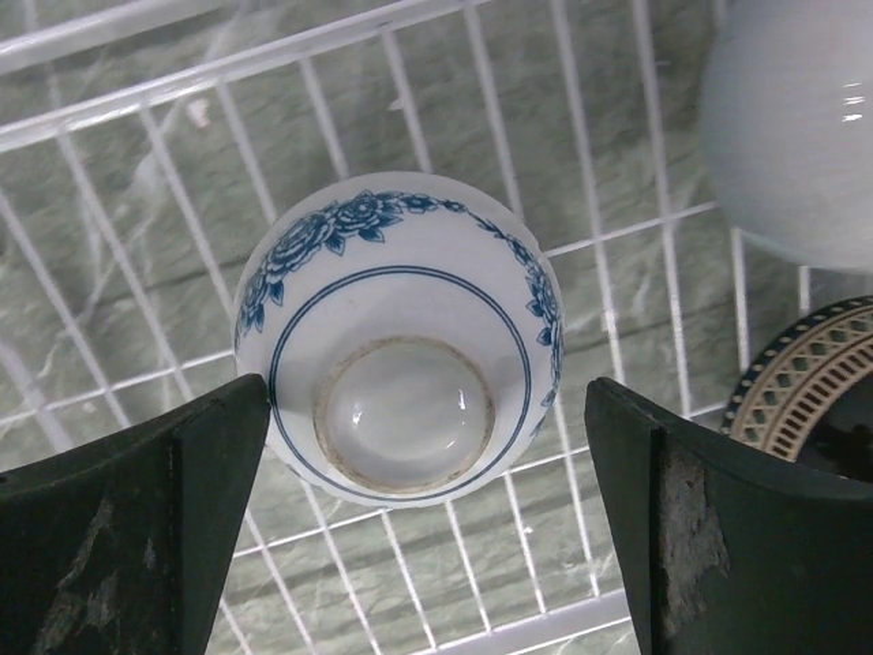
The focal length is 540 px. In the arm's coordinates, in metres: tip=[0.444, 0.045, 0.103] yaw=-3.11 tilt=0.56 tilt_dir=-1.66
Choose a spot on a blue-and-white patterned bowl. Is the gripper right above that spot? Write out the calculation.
Blue-and-white patterned bowl: at (398, 303)
Spot straight below the gripper: (435, 384)
Error right in the picture ≈ -0.009 m
Error up in the picture ≈ 0.023 m
Picture right, in the arm's axes = (cos(yaw), sin(yaw)) = (cos(-3.11), sin(-3.11)) = (-1.000, -0.032)
Picture up, in the arm's axes = (-sin(yaw), cos(yaw)) = (0.032, -1.000)
Move = error right × picture right + error up × picture up = -0.009 × (-1.000, -0.032) + 0.023 × (0.032, -1.000) = (0.010, -0.023) m
Target = tip + move = (0.444, 0.045) + (0.010, -0.023) = (0.454, 0.022) m
Distance to move = √(0.010² + (-0.023)²) = 0.025 m
Lined up (within 0.02 m)? 0.025 ≥ 0.02, so no
